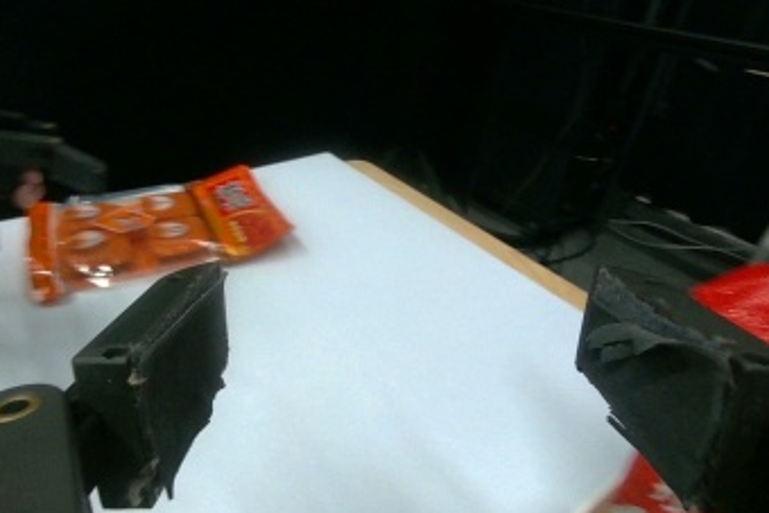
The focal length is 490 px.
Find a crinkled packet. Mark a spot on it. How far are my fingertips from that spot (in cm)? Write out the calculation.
Where the fingertips would meet: at (393, 299), depth ≈ 11.2 cm
Crinkled packet: at (114, 238), depth ≈ 49.3 cm
Forward = object depth - fingertip depth = 49.3 - 11.2 = 38.1 cm
Right of the fingertips ≈ -25.0 cm
Down from the fingertips ≈ -3.9 cm
Distance = √(forward² + right² + down²) = √(38.1² + (-25.0)² + (-3.9)²) = 45.7 cm
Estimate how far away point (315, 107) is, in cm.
151.3
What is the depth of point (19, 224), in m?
0.543
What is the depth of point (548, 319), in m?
0.469
